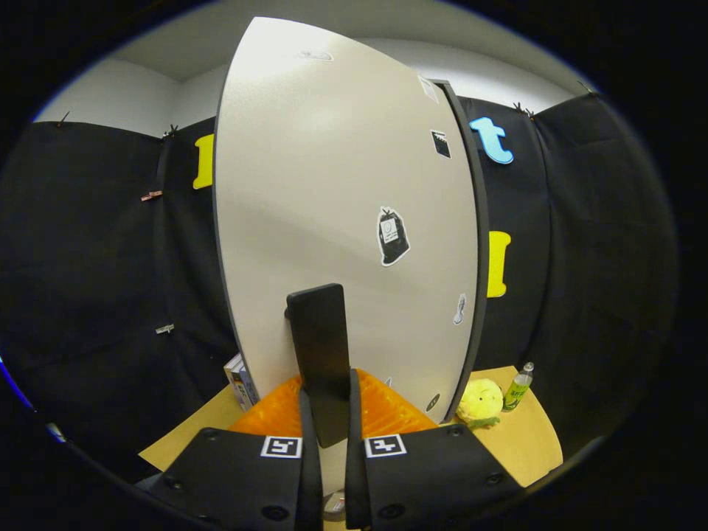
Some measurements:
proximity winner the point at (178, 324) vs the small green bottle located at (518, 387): the small green bottle located at (518, 387)
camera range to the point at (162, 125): 757 mm
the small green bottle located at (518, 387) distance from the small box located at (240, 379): 786 mm
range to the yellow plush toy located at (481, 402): 488 mm
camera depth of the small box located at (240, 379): 543 mm
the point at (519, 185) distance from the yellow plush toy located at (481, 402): 926 mm
